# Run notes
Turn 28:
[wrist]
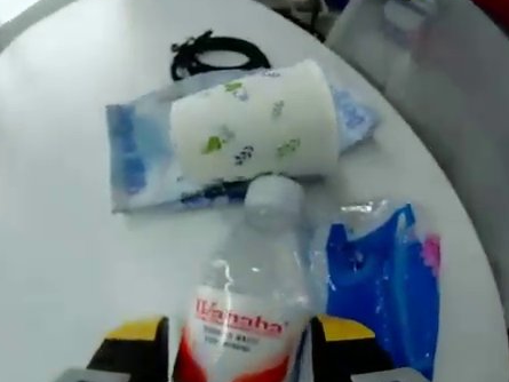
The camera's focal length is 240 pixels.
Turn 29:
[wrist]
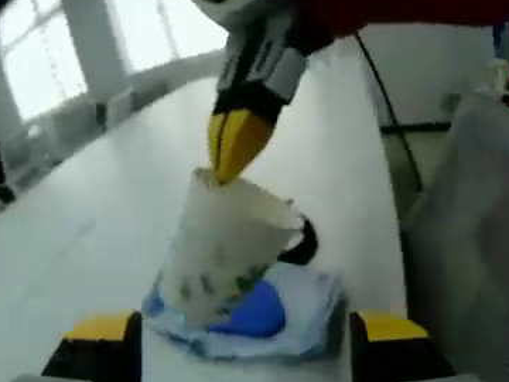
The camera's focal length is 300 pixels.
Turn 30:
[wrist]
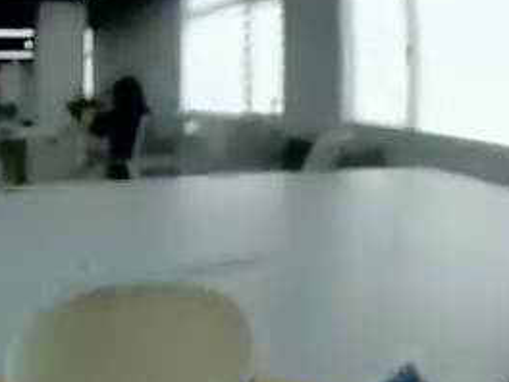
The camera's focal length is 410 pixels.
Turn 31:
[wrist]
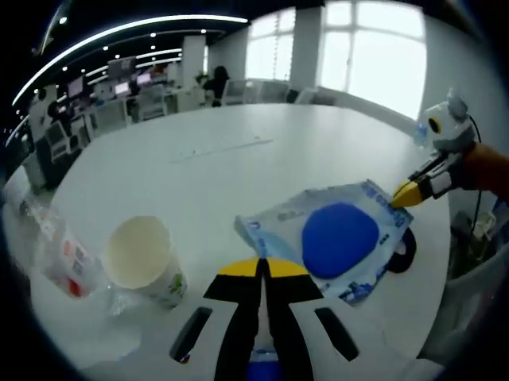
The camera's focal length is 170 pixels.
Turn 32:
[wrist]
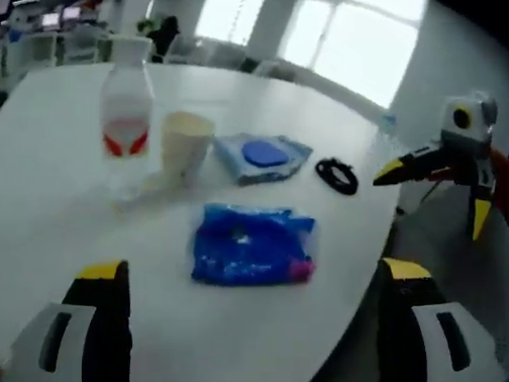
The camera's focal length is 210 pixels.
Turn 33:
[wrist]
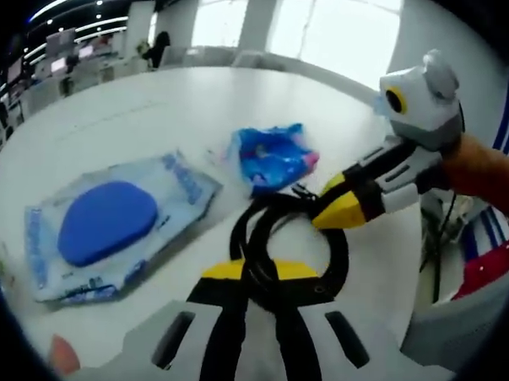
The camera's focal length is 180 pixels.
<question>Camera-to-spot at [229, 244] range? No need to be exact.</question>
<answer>5 inches from the camera.</answer>
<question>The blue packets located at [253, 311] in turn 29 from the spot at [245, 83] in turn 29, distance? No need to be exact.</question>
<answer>I'd say 9 inches.</answer>
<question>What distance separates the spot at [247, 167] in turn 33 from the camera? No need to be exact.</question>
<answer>Somewhere near 8 inches.</answer>
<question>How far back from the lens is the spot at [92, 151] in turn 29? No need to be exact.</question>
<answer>I'd say 44 inches.</answer>
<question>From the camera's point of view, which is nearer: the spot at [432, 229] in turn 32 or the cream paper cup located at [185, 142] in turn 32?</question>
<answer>The cream paper cup located at [185, 142] in turn 32 is closer.</answer>
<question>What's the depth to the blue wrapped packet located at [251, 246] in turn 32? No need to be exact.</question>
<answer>Somewhere near 8 inches.</answer>
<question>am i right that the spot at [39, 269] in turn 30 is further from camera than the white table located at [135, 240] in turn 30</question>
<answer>no</answer>
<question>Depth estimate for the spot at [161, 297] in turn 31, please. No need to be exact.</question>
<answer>It's 4 inches away.</answer>
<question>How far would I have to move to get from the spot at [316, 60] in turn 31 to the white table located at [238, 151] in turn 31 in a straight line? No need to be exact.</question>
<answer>Around 110 inches, point to point.</answer>
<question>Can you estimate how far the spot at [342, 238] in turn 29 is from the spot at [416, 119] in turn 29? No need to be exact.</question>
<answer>About 86 inches, straight-line.</answer>
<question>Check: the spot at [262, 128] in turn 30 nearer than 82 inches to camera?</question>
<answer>no</answer>
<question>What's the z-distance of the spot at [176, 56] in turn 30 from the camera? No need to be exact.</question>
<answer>About 184 inches.</answer>
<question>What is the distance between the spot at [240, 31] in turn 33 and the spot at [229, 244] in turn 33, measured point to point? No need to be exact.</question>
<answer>~134 inches</answer>
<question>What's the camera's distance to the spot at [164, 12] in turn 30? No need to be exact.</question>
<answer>Somewhere near 188 inches.</answer>
